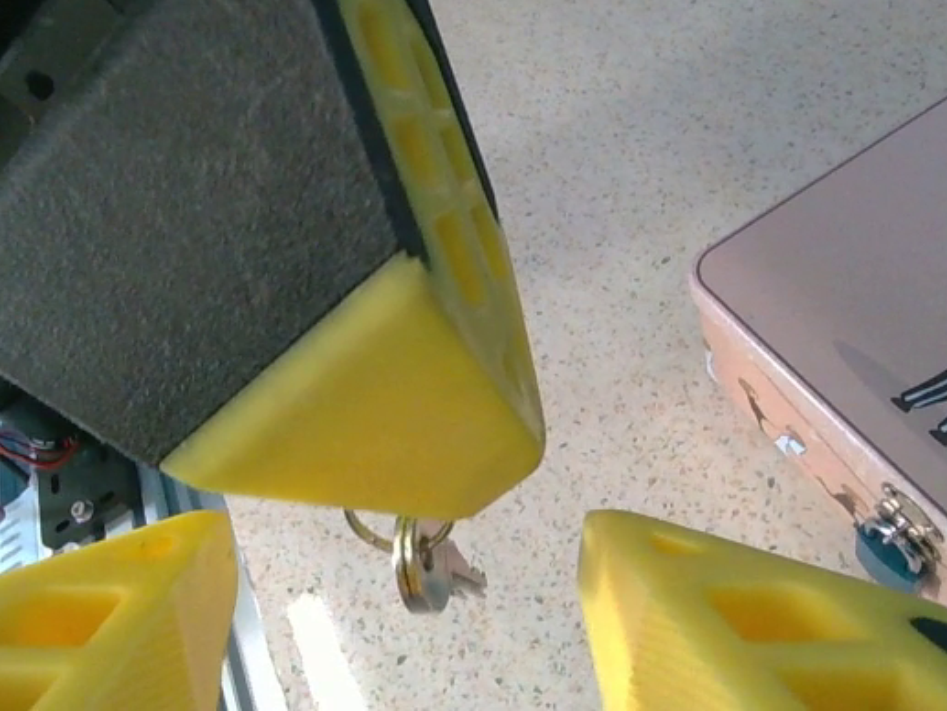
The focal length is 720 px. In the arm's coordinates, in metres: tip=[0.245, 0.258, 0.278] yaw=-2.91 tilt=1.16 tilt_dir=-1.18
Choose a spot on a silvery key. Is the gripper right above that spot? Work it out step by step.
Silvery key: pixel (422, 557)
Where the gripper would land: (405, 545)
Error right in the image ≈ 0.001 m
Error up in the image ≈ -0.001 m
Image right, in the arm's axes = (cos(yaw), sin(yaw)) = (cos(-2.91), sin(-2.91)) = (-0.973, -0.230)
Image up, in the arm's axes = (-sin(yaw), cos(yaw)) = (0.230, -0.973)
Move = error right × image right + error up × image up = 0.001 × (-0.973, -0.230) + (-0.001) × (0.230, -0.973) = (-0.001, 0.001) m
Goal = tip + move = (0.245, 0.258) + (-0.001, 0.001) = (0.244, 0.259) m
Distance to move = √((-0.001)² + 0.001²) = 0.001 m
Lined up (within 0.02 m)? 0.001 < 0.02, so yes
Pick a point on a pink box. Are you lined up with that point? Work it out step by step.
Pink box: pixel (878, 317)
Where the gripper would land: (405, 545)
Error right in the image ≈ 0.123 m
Error up in the image ≈ 0.123 m
Image right, in the arm's axes = (cos(yaw), sin(yaw)) = (cos(-2.91), sin(-2.91)) = (-0.973, -0.230)
Image up, in the arm's axes = (-sin(yaw), cos(yaw)) = (0.230, -0.973)
Move = error right × image right + error up × image up = 0.123 × (-0.973, -0.230) + 0.123 × (0.230, -0.973) = (-0.091, -0.148) m
Goal = tip + move = (0.245, 0.258) + (-0.091, -0.148) = (0.154, 0.110) m
Distance to move = √((-0.091)² + (-0.148)²) = 0.174 m
Lined up (within 0.02 m)? 0.174 ≥ 0.02, so no
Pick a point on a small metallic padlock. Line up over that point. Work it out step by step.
Small metallic padlock: pixel (900, 535)
Where the gripper would land: (405, 545)
Error right in the image ≈ 0.107 m
Error up in the image ≈ 0.054 m
Image right, in the arm's axes = (cos(yaw), sin(yaw)) = (cos(-2.91), sin(-2.91)) = (-0.973, -0.230)
Image up, in the arm's axes = (-sin(yaw), cos(yaw)) = (0.230, -0.973)
Move = error right × image right + error up × image up = 0.107 × (-0.973, -0.230) + 0.054 × (0.230, -0.973) = (-0.092, -0.077) m
Goal = tip + move = (0.245, 0.258) + (-0.092, -0.077) = (0.153, 0.181) m
Distance to move = √((-0.092)² + (-0.077)²) = 0.120 m
Already lined up (within 0.02 m)? 0.120 ≥ 0.02, so no
